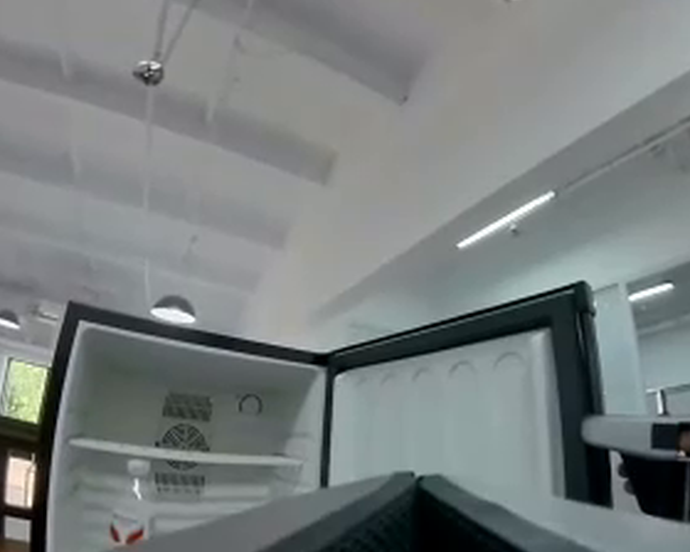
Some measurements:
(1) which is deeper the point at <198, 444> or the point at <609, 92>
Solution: point at <609, 92>
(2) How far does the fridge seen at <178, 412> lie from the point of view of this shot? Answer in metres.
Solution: 0.68
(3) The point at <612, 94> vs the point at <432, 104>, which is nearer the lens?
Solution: point at <612, 94>
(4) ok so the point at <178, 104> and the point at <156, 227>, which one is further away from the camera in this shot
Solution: point at <156, 227>
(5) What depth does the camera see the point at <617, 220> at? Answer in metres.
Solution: 2.85
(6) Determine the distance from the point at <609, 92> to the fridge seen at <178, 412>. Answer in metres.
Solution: 1.69
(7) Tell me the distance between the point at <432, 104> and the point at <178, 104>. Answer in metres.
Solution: 2.40
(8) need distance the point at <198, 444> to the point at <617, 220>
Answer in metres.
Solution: 3.63
